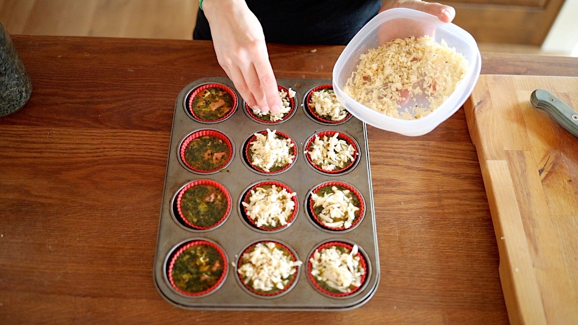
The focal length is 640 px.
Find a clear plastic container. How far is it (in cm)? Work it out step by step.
Position in the image: (405, 30)
Opposite edges: (333, 80), (479, 53)
Size in the image = sqrt((479 - 333)**2 + (80 - 53)**2) = 148 px
True size ~ 19.1 cm
Distance = focal length * true size / size in the image = 640 * 19.1 / 148 = 82.6 cm
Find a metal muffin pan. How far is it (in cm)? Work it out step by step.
Position in the image: (245, 231)
Opposite edges: (191, 82), (325, 309)
Size in the image = sqrt((325 - 191)**2 + (309 - 82)**2) = 264 px
True size ~ 31.5 cm
Distance = focal length * true size / size in the image = 640 * 31.5 / 264 = 76.4 cm
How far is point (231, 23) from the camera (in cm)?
73.6
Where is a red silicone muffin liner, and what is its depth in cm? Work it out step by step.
Position in the image: (274, 290)
Opposite edges: (237, 266), (298, 275)
Size in the image = sqrt((298 - 237)**2 + (275 - 266)**2) = 62 px
True size ~ 7.0 cm
Distance = focal length * true size / size in the image = 640 * 7.0 / 62 = 72.3 cm
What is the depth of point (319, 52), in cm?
92.3
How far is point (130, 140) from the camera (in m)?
0.83
